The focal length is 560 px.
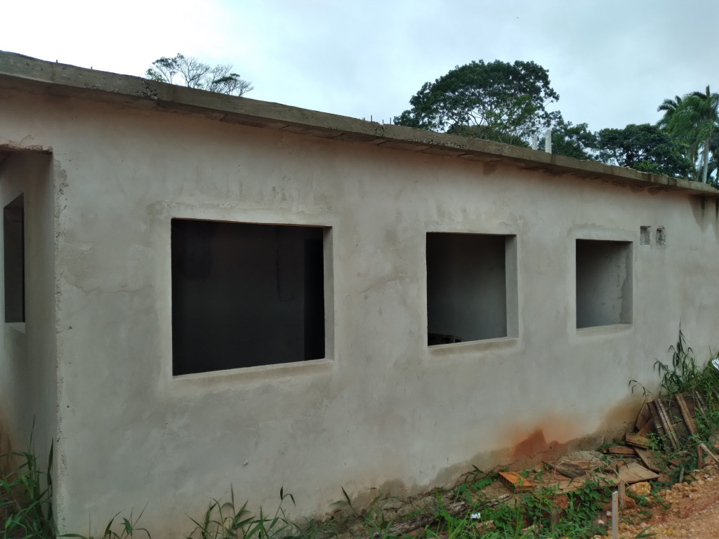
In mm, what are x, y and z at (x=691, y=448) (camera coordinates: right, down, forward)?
(3594, 1932, 6047)

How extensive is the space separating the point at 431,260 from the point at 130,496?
4688 mm

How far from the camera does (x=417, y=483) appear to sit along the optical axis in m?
4.64

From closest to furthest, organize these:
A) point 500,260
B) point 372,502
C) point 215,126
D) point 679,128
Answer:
point 215,126, point 372,502, point 500,260, point 679,128

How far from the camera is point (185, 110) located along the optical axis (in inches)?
136

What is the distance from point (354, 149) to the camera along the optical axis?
4332 millimetres

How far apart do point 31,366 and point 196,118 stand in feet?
6.68

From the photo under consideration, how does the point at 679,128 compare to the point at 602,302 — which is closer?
the point at 602,302

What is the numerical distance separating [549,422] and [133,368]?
4.14m

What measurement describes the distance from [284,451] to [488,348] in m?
2.19

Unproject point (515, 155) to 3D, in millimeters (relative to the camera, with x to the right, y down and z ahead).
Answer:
(1420, -1037, 5082)

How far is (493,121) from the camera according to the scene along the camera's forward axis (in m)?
30.8

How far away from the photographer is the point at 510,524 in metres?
4.46

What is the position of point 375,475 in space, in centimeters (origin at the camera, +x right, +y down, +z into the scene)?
(12, 162, 439)

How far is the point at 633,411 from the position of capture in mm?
6648

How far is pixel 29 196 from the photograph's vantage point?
150 inches

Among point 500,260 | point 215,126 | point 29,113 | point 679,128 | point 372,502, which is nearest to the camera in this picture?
point 29,113

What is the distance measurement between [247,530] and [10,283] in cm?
335

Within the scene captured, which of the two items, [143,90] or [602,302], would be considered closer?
[143,90]

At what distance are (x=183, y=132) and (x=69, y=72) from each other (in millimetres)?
738

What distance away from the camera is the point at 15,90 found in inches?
120

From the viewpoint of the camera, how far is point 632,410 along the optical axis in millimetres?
6633

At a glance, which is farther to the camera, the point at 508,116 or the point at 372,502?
the point at 508,116
